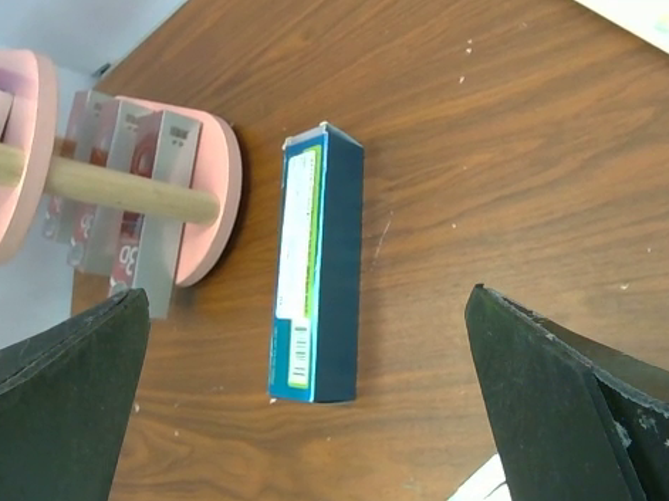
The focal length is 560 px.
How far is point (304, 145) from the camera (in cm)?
41.0
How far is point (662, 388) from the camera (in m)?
0.08
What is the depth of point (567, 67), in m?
0.31
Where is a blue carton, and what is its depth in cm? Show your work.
Pixel: (317, 301)
Edges: (311, 400), (321, 124)
Size in pixels = √((321 − 311)² + (400 − 124)²) = 276 px
Actual size ≈ 19.0 cm
Depth = focal length × actual size ÷ size in pixels = 560 × 19.0 ÷ 276 = 38.6 cm
